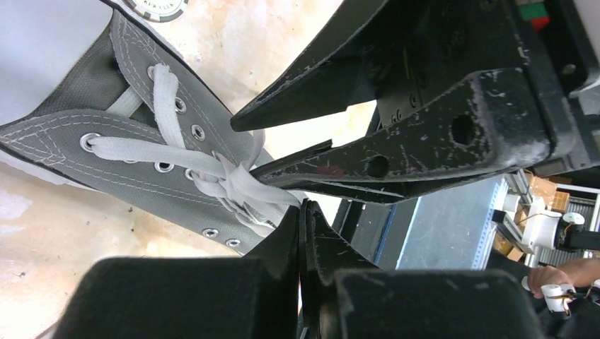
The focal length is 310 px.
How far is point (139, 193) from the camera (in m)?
0.149
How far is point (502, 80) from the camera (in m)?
0.069
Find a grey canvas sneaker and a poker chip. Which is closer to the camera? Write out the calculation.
Grey canvas sneaker: pixel (115, 128), depth ≈ 13.4 cm
Poker chip: pixel (161, 14), depth ≈ 17.9 cm
Depths: 13.4 < 17.9
Closer to the camera: grey canvas sneaker
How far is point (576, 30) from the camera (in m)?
0.070
